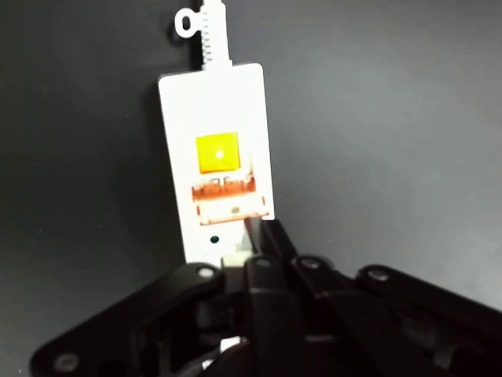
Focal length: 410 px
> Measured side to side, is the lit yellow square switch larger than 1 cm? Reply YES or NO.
YES
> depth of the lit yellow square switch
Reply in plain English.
Close to 21.0 cm.
